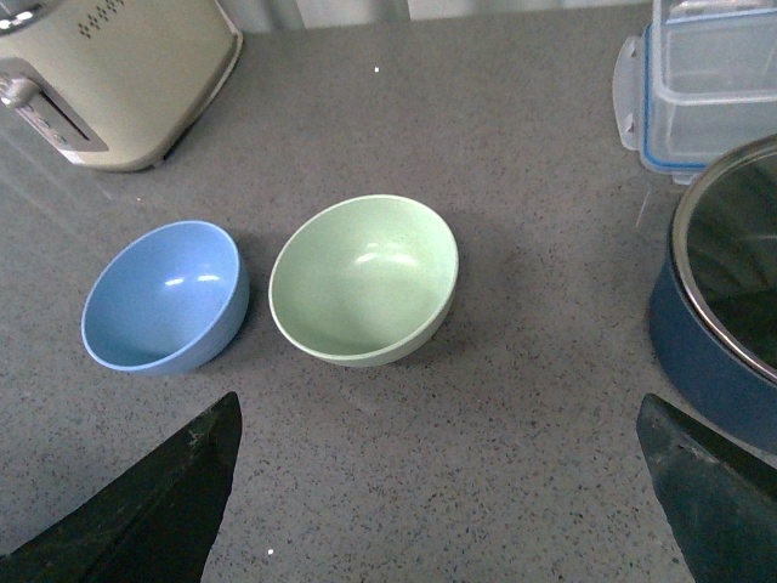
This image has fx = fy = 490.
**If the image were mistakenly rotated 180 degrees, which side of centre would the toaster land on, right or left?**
Right.

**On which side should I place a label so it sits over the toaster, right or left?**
Left.

